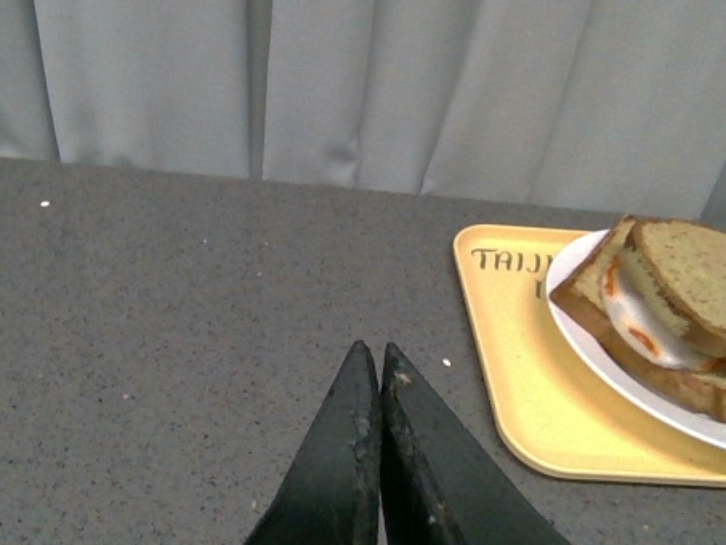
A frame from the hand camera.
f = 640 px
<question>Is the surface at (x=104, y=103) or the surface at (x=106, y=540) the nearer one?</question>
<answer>The nearer one is the surface at (x=106, y=540).</answer>
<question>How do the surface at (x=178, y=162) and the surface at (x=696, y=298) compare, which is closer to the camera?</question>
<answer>The surface at (x=696, y=298) is in front.</answer>
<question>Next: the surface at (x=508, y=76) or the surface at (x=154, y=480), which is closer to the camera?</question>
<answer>It looks like the surface at (x=154, y=480) is nearer.</answer>
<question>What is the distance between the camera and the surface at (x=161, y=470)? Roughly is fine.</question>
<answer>Somewhere near 0.33m.</answer>
